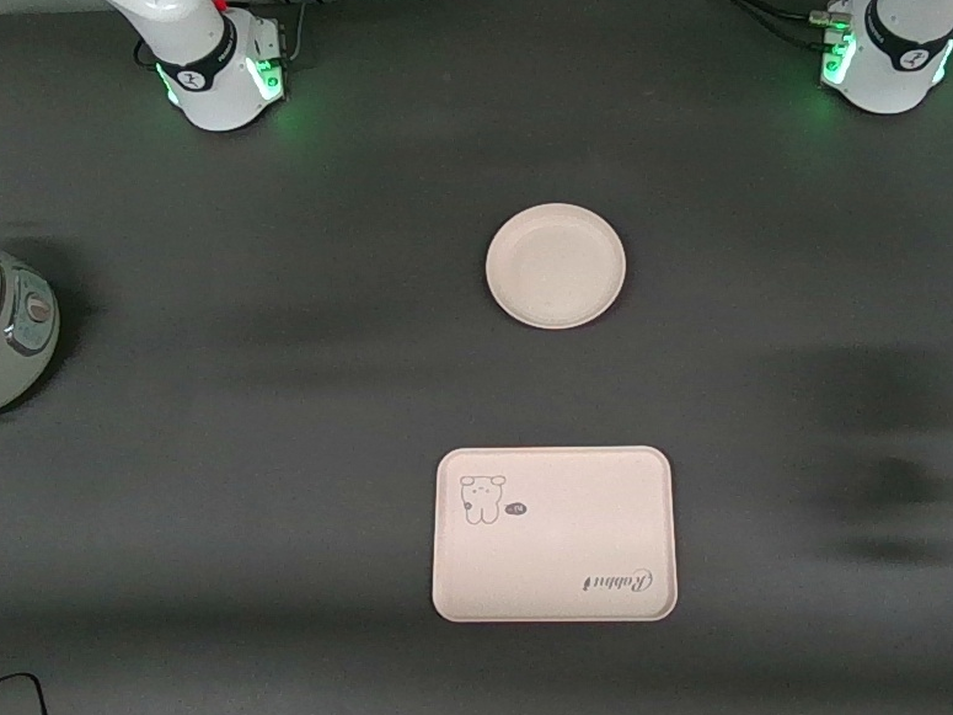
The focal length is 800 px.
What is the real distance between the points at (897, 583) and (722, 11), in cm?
91.0
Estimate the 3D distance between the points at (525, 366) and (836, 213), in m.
0.51
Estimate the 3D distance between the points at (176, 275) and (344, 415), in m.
0.34
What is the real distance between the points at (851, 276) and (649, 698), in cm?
63.1
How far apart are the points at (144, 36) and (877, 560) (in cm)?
118.7
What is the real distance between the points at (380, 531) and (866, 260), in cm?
76.9
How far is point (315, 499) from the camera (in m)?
1.05
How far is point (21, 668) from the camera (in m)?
1.00
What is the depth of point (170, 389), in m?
1.12
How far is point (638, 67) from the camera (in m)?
1.26
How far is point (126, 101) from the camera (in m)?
1.30
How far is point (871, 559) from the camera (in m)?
1.00
